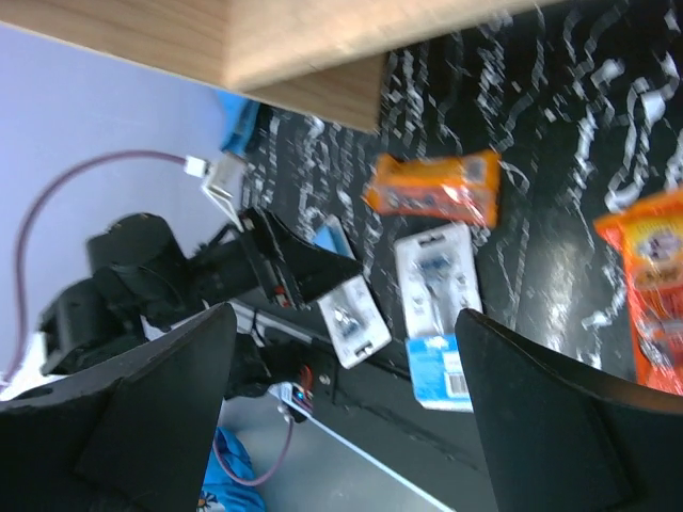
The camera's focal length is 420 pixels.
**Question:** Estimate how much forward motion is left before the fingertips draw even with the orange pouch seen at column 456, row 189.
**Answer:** Something like 9.9 inches.

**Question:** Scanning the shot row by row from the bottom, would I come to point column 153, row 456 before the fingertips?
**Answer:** Yes.

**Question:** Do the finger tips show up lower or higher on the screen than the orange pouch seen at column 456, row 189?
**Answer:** The finger tips are lower in the photo.

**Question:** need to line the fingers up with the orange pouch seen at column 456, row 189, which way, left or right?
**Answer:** Hmm, right.

